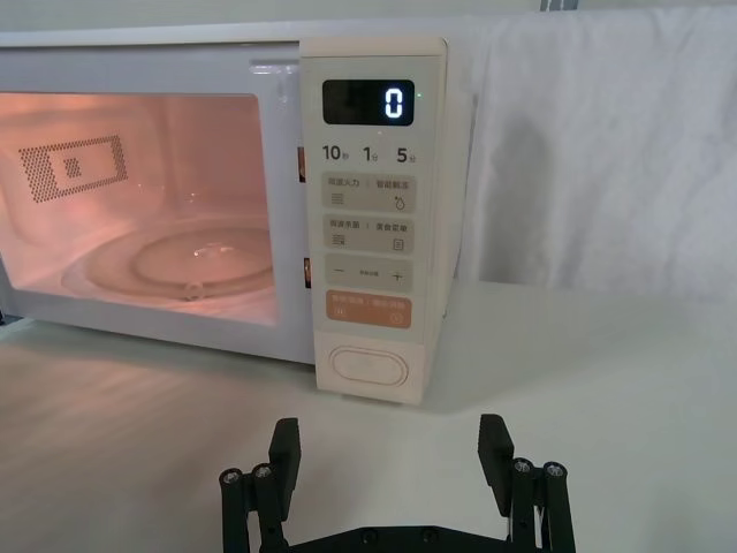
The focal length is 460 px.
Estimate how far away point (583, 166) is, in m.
0.557
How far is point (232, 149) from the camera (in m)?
0.611
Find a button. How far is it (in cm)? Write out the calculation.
Position in the image: (357, 363)
Edges: (330, 360), (406, 371)
Apparent size = sqrt((406 - 330)^2 + (371 - 360)^2) = 77 px
Physical size: about 5.6 cm
Distance = focal length * physical size / apparent size = 460 * 5.6 / 77 = 33.5 cm
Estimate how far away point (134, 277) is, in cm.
44.7
